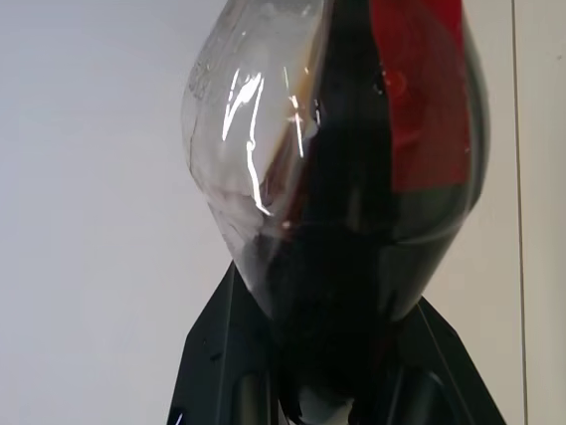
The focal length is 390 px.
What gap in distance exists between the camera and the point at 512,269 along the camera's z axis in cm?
27.5

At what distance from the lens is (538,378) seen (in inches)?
9.23

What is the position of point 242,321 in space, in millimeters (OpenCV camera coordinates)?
(-7, 18, 66)

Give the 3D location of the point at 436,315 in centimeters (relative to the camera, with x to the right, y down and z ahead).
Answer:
(2.9, 2.0, 7.5)

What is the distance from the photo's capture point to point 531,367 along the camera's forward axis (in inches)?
9.49

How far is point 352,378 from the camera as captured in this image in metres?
0.07

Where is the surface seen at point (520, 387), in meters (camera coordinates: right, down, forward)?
(0.148, 0.109, 0.246)

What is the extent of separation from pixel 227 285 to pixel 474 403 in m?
0.04

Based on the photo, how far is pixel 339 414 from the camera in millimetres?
71

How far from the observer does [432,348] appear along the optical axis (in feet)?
0.22

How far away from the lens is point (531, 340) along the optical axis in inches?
9.69

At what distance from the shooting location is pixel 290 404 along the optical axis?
0.07m

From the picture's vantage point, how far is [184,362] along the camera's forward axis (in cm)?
6.1
